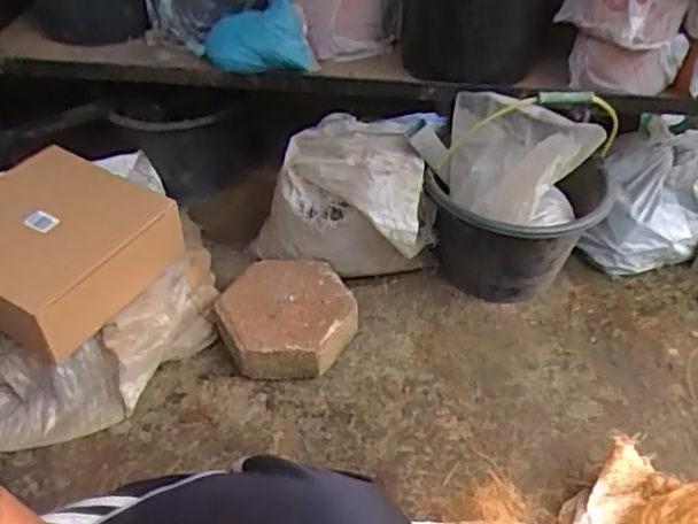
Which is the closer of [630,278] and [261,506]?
[261,506]

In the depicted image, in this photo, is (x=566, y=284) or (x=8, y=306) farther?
(x=566, y=284)

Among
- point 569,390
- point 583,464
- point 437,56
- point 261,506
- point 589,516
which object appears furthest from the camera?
point 437,56

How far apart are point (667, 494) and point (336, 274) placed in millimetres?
554

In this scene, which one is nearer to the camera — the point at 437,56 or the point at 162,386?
the point at 162,386

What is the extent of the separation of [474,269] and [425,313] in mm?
107

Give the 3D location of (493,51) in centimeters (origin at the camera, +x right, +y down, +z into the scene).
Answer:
(23.4, -34.2, 108.1)

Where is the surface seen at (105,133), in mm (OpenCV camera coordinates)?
(-403, -212, 1101)

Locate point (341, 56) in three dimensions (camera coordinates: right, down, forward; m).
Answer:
(-0.012, -0.316, 1.028)

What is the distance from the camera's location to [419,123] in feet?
3.283

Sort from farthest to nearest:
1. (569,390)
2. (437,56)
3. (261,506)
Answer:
(437,56)
(569,390)
(261,506)

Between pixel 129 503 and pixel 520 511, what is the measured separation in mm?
569

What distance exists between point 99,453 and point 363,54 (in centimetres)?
70.1

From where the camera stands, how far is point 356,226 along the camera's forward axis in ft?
3.302

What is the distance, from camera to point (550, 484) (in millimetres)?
875

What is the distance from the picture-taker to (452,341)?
1055mm

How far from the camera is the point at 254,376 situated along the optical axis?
987mm

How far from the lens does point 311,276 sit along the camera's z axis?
1.051 m

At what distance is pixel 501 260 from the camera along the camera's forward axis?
3.332ft

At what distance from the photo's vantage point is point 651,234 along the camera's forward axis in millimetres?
1135

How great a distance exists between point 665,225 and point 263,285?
2.249 feet

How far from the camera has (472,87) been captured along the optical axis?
38.48 inches

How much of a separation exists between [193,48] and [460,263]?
53.6 cm
